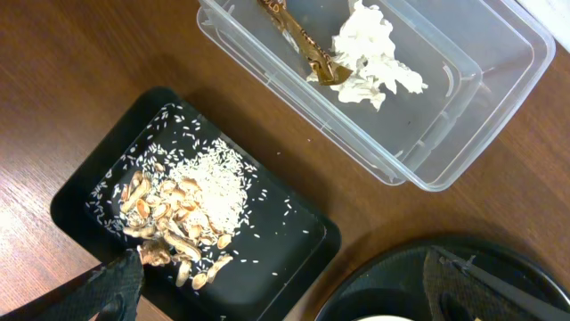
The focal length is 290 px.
gripper to the black tray at [250, 294]: go left or go right? left
How far must the jaws travel forward to reach the level of the black tray at [250, 294]? I need it in inches. Digits only. 7
Up or down from the gripper's aim in the wrist cam: how far to the black tray at [250, 294]? I need it in inches. 9 down
